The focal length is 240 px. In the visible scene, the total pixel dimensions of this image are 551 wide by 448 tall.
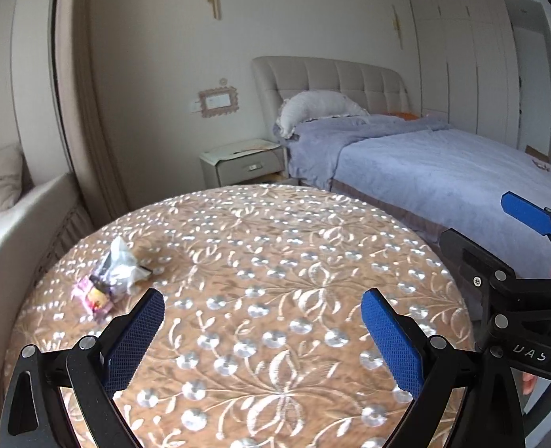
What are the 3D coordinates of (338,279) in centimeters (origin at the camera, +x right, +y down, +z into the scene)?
(8.5, 7.4, 31.6)

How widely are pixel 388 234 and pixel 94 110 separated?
4.473ft

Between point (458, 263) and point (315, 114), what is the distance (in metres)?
1.60

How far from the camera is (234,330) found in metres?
0.26

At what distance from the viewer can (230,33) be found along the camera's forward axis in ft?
4.20

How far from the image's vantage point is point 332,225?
0.43 metres

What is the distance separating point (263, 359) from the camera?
8.76 inches

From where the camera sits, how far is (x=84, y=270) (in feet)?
1.19

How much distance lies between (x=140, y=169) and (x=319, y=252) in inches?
55.87

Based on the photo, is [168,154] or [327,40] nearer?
[168,154]

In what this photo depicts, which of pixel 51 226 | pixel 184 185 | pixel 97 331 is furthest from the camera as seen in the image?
pixel 184 185

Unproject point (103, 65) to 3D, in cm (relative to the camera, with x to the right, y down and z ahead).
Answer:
(-101.2, -96.5, 95.8)

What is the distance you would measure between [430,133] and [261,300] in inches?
69.93

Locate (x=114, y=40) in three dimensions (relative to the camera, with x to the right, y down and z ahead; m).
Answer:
(-0.954, -1.126, 0.917)

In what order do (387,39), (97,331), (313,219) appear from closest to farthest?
(97,331) < (313,219) < (387,39)

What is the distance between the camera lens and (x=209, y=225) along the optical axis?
1.550 ft

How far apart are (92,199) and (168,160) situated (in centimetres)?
66.7

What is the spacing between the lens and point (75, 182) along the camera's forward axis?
2.771ft

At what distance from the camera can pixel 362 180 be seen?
1.06 meters

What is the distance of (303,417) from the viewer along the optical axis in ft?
0.54

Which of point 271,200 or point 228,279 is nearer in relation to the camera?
point 228,279

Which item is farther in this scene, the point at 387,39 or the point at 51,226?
the point at 387,39

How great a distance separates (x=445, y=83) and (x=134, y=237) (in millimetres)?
3598
